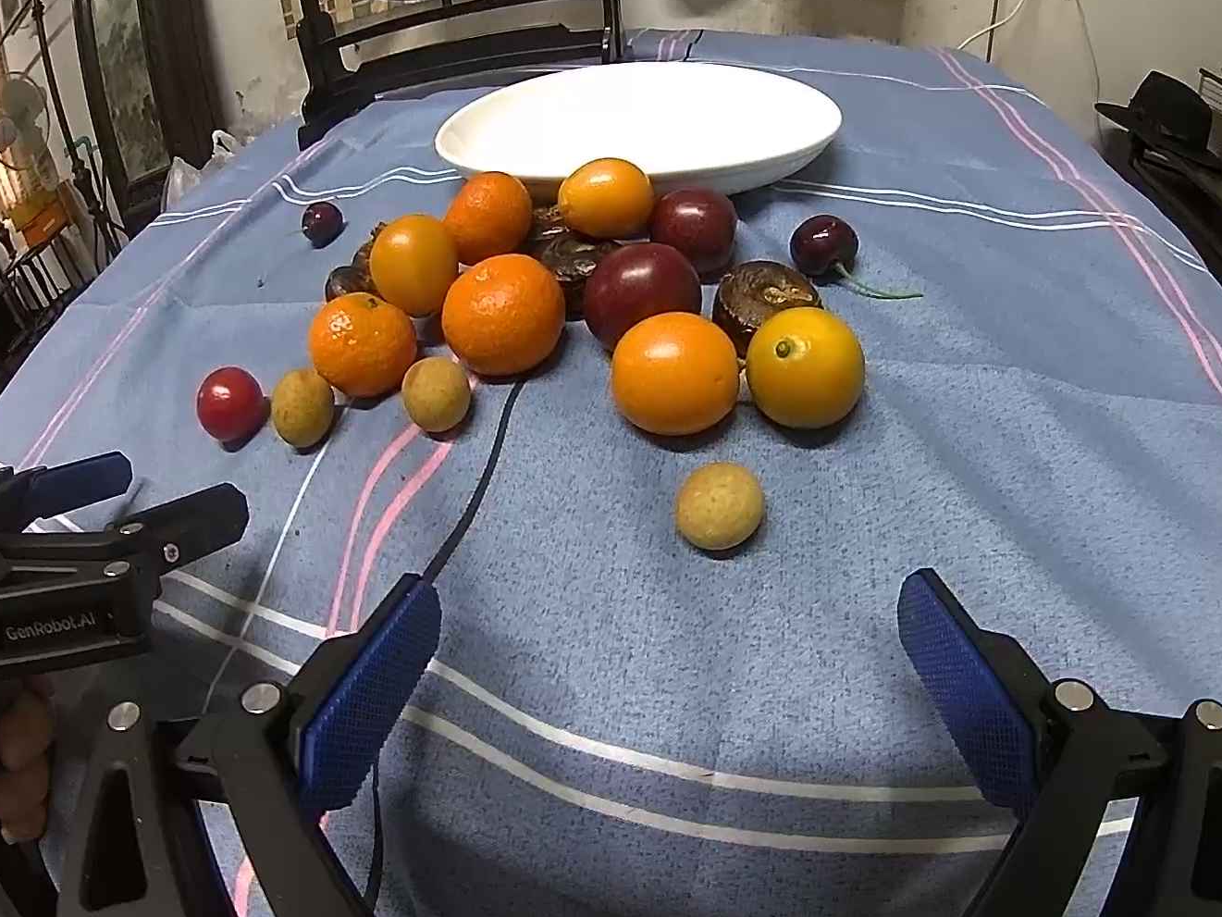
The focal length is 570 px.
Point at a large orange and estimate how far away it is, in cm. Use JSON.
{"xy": [676, 373], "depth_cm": 15.9}
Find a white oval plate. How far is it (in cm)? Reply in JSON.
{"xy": [712, 126], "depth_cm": 36.6}
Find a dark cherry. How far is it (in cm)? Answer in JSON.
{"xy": [825, 243], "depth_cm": 22.2}
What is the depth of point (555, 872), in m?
0.09
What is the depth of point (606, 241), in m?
0.23
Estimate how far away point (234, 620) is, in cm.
13.0
